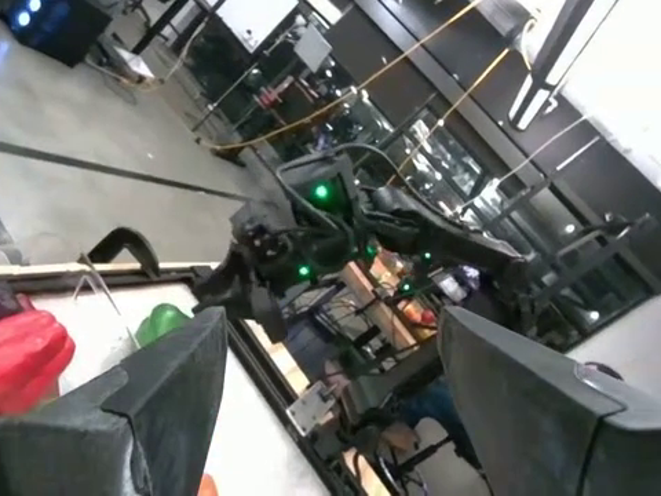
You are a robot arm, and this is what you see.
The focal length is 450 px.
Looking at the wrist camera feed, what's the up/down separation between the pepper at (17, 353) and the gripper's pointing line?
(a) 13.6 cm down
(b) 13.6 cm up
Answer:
a
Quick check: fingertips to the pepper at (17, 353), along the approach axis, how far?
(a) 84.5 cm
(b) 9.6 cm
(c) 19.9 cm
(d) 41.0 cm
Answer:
c
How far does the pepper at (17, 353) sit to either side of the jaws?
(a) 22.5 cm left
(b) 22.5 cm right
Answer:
a
